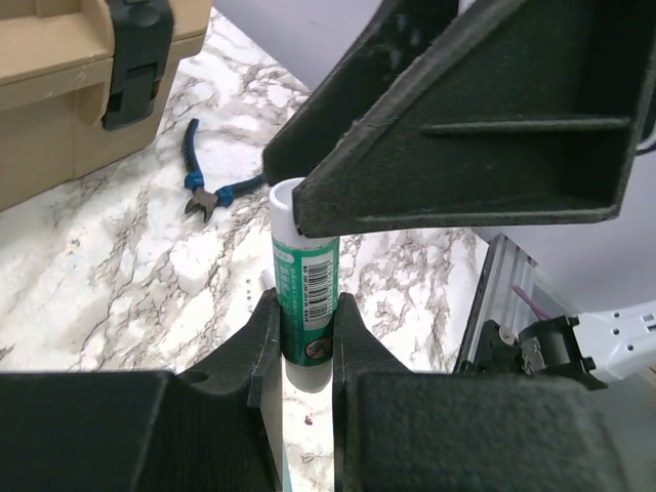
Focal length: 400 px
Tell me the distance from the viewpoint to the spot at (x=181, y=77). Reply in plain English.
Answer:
As far as I can tell, the spot at (x=181, y=77) is 0.548 m from the camera.
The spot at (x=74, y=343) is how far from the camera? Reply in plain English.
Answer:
Relative to the camera, the spot at (x=74, y=343) sits at a depth of 0.328 m.
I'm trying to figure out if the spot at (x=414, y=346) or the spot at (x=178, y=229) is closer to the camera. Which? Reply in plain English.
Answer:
Comparing the spot at (x=414, y=346) and the spot at (x=178, y=229), the smaller distance from the camera belongs to the spot at (x=178, y=229).
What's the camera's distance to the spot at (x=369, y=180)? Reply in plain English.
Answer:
The distance from the camera to the spot at (x=369, y=180) is 0.097 m.
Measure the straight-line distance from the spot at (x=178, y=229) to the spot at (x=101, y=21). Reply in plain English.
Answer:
The spot at (x=178, y=229) and the spot at (x=101, y=21) sit about 0.216 m from each other.
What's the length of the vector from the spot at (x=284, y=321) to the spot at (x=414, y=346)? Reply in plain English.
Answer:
The straight-line distance between the spot at (x=284, y=321) and the spot at (x=414, y=346) is 0.426 m.
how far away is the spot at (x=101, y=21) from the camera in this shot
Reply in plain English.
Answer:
The camera's distance to the spot at (x=101, y=21) comes out to 0.253 m.
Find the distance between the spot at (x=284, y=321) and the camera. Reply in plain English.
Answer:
The spot at (x=284, y=321) has a depth from the camera of 0.112 m.
